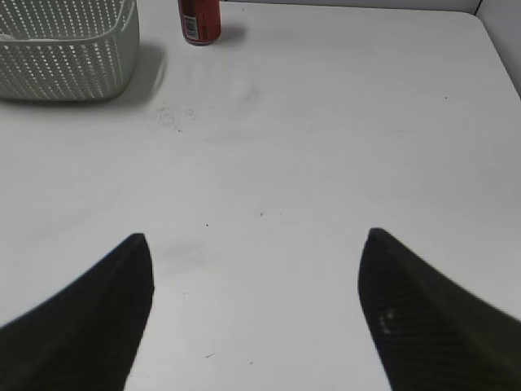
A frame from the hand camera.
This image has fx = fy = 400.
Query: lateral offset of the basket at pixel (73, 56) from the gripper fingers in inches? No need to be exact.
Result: 7 inches left
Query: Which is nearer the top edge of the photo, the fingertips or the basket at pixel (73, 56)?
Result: the basket at pixel (73, 56)
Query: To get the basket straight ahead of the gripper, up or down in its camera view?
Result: up
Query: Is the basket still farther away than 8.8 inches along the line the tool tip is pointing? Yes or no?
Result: yes
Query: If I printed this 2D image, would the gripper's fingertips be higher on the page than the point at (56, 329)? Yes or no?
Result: yes
